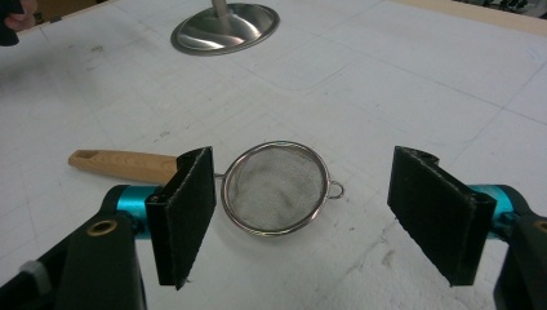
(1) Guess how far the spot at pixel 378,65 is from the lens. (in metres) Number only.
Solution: 0.277
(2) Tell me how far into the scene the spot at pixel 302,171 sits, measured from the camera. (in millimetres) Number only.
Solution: 192
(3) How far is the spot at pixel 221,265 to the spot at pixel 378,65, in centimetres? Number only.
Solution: 23.4
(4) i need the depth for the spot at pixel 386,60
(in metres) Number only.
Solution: 0.281
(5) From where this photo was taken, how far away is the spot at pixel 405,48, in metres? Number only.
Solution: 0.291
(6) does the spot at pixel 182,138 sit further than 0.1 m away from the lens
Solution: Yes
